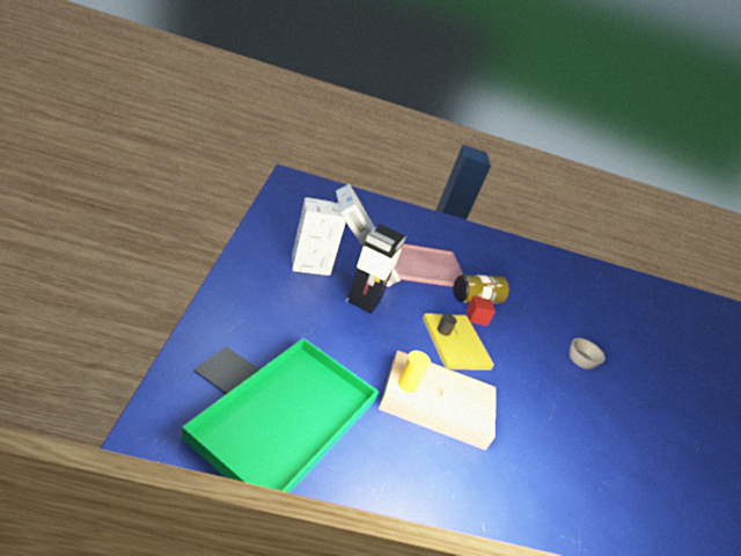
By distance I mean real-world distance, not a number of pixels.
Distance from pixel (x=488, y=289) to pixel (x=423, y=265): 18cm
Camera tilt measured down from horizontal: 34 degrees
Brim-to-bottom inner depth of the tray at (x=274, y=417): 2cm
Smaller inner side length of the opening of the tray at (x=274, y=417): 16cm
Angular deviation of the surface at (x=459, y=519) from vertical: 90 degrees
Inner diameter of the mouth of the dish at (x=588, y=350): 7cm
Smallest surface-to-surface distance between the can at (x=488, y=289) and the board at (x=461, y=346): 5cm
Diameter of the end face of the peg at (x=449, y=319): 3cm
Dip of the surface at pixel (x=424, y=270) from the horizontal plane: 1 degree
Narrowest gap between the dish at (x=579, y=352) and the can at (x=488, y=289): 17cm
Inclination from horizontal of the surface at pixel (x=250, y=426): 0 degrees
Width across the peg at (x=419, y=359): 4cm
